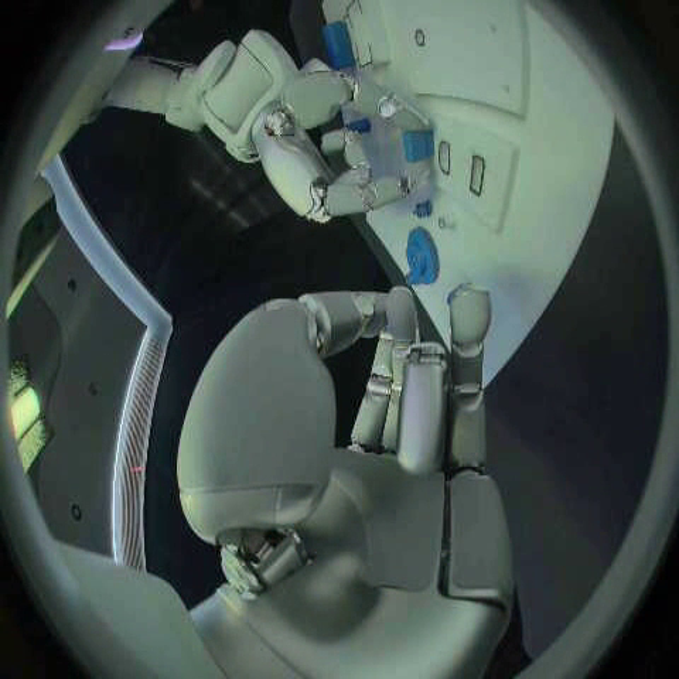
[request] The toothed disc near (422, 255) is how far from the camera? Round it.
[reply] The toothed disc near (422, 255) lies at roughly 21 centimeters from the camera.
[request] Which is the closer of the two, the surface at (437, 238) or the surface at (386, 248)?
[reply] Between the surface at (437, 238) and the surface at (386, 248), the one that comes first in depth is the surface at (437, 238).
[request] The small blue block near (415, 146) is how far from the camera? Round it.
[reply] The range from the camera to the small blue block near (415, 146) is 12 centimeters.
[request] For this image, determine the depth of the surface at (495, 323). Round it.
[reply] Along the camera's viewing axis, the surface at (495, 323) is 14 centimeters out.
